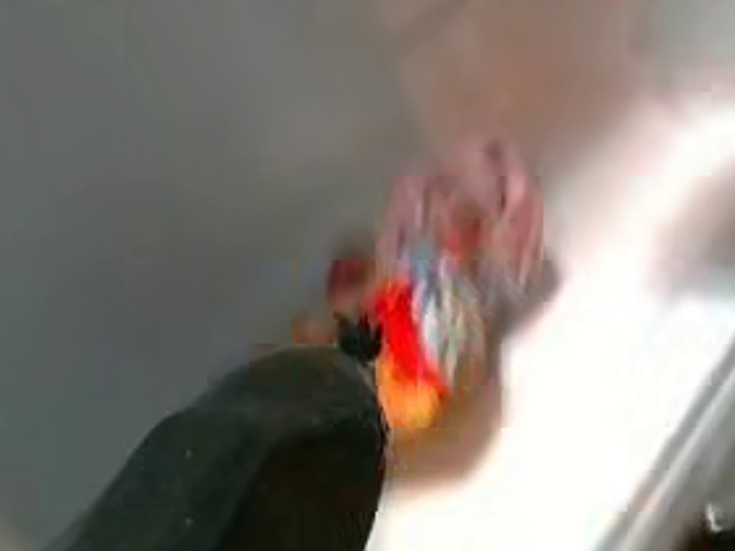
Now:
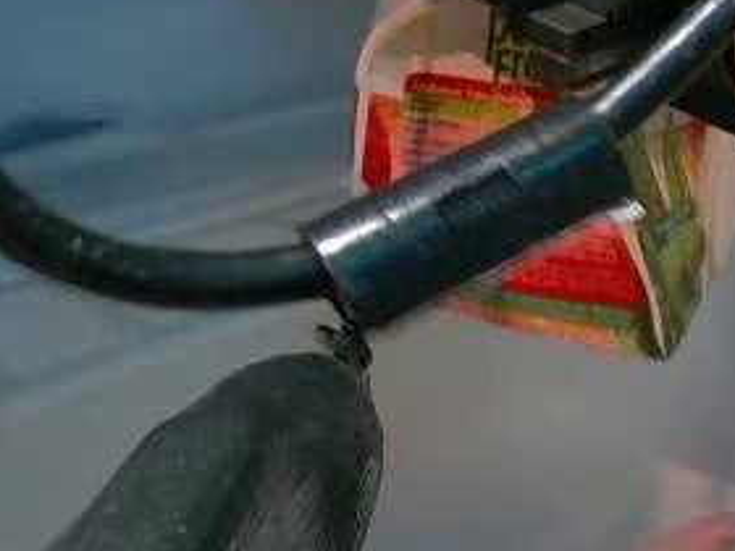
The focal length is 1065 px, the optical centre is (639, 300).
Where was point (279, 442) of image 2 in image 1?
on the gripper
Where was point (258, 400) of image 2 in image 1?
on the gripper
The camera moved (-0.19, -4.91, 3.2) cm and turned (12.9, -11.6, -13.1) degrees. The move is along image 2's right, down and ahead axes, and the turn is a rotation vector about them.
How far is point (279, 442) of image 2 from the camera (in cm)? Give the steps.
Match in image 1: it moves with the camera, so can't triangulate
Depth ≈ 7.6 cm
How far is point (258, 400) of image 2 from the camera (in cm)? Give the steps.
Match in image 1: it moves with the camera, so can't triangulate
Depth ≈ 8.0 cm
